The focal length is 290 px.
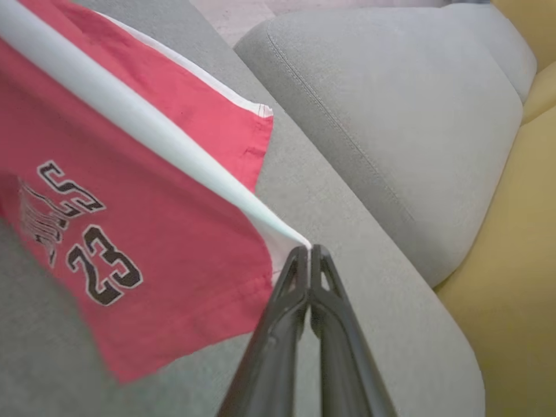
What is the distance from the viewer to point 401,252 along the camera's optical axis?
1.204 feet

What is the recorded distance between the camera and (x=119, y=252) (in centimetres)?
14.4

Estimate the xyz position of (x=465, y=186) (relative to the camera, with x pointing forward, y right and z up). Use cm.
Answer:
(52.7, 36.4, 4.4)

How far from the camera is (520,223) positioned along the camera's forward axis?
18.91 inches

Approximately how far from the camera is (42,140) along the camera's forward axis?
127 millimetres

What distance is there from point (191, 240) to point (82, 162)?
54 mm

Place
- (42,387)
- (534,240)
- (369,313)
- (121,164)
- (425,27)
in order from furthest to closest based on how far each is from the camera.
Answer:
1. (425,27)
2. (534,240)
3. (369,313)
4. (42,387)
5. (121,164)

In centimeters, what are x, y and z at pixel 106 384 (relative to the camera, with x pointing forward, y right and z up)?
(16.9, -10.2, -10.5)

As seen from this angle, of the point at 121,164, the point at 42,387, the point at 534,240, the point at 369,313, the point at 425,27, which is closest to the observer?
the point at 121,164

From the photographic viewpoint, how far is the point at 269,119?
337 millimetres

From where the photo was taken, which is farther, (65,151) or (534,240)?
(534,240)

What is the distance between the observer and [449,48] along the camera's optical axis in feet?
2.582

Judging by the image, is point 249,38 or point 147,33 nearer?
point 147,33

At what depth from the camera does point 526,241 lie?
1.407 ft

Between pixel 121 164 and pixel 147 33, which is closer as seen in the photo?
pixel 121 164

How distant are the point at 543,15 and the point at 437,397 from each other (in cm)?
251.1

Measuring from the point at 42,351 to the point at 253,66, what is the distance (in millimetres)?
463

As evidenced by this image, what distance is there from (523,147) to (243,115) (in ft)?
3.068

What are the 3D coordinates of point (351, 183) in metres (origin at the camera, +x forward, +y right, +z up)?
(0.465, 0.121, 0.040)

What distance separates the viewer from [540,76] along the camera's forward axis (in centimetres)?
148.8

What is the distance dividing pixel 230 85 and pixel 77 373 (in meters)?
0.298

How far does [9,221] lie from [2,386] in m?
0.092

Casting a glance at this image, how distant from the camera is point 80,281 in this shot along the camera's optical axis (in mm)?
157
